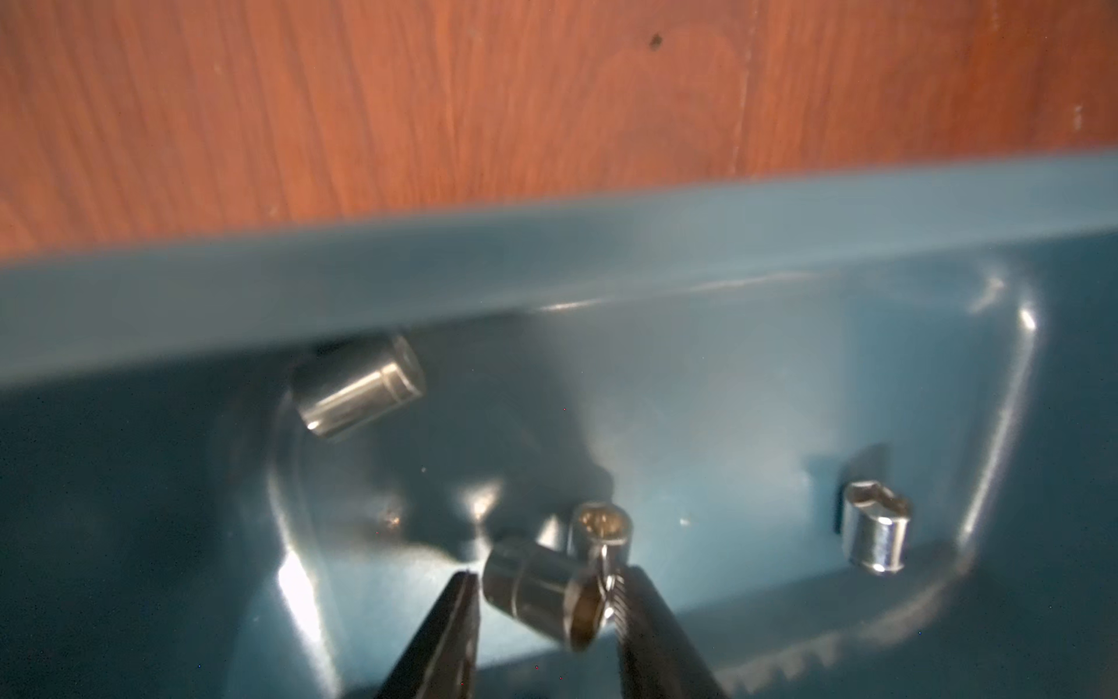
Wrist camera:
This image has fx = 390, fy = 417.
length (the short socket at <545, 588>)	3 cm
